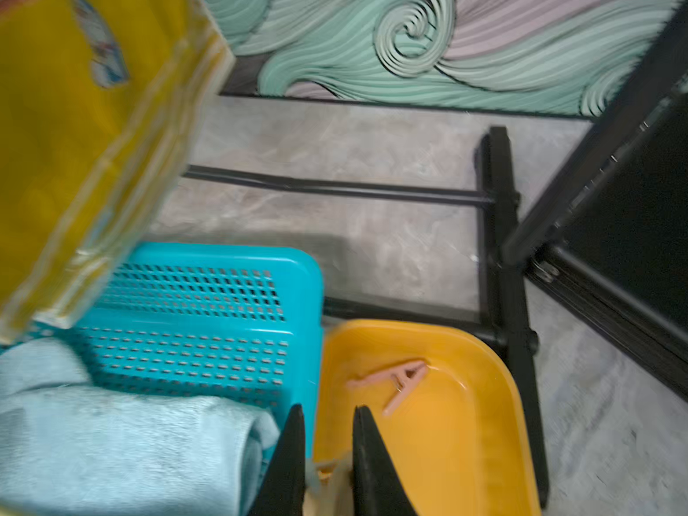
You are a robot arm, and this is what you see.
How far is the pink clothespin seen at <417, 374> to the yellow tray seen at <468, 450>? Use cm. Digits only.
6.8
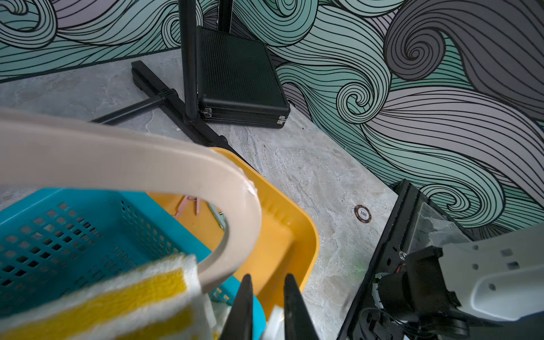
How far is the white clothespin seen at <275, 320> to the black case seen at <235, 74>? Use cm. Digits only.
48.1
